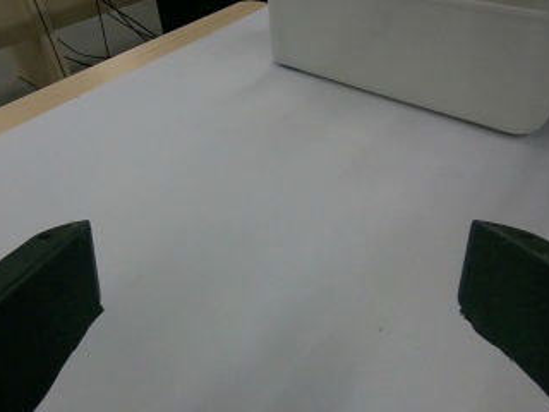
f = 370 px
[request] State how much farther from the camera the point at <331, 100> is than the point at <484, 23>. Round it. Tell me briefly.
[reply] 9 centimeters.
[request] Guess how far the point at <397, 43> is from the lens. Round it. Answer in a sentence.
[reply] I'd say 32 centimeters.
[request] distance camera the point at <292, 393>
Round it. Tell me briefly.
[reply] 18 centimeters from the camera.
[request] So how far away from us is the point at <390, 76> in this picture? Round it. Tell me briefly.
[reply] 34 centimeters or so.
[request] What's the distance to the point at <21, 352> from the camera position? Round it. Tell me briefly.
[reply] Looks like 6 centimeters.
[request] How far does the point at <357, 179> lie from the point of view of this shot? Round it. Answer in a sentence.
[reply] It's 29 centimeters away.
